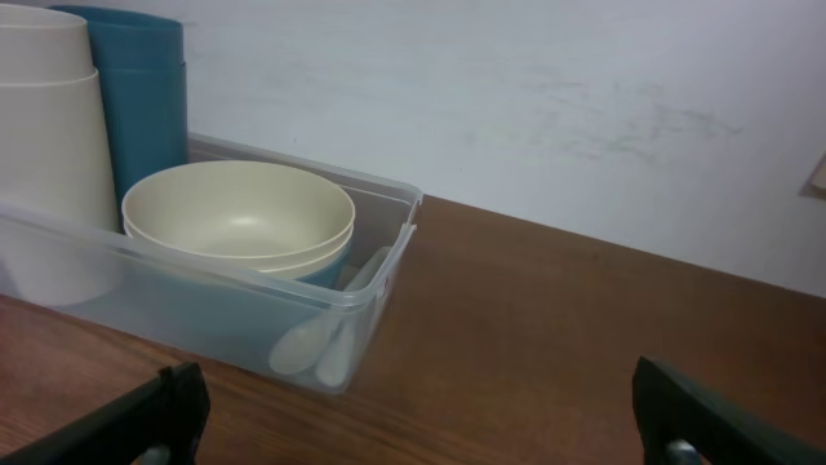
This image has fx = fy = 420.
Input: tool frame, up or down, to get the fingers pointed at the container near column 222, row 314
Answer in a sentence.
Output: To aim directly at the container near column 222, row 314, the end effector must shift, in its own frame, down.
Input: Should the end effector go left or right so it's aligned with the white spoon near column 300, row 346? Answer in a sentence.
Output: To bring the tool in line with the white spoon near column 300, row 346, nudge it left.
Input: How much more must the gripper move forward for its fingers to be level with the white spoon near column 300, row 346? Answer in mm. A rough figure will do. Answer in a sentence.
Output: Along the gripper's pointing direction, the white spoon near column 300, row 346 lies ahead of the fingertips by 142 millimeters.
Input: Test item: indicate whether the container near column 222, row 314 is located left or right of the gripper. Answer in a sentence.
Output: Compared with the jaws, the container near column 222, row 314 is off to the left.
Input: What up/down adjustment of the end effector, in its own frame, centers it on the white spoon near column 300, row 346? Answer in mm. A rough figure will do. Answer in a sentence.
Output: The up/down offset of the white spoon near column 300, row 346 from the tool axis, in gripper coordinates, is 109 millimeters down.
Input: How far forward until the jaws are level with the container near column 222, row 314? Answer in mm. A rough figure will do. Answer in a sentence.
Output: The fingertips would draw level with the container near column 222, row 314 after a forward move of 149 millimeters.
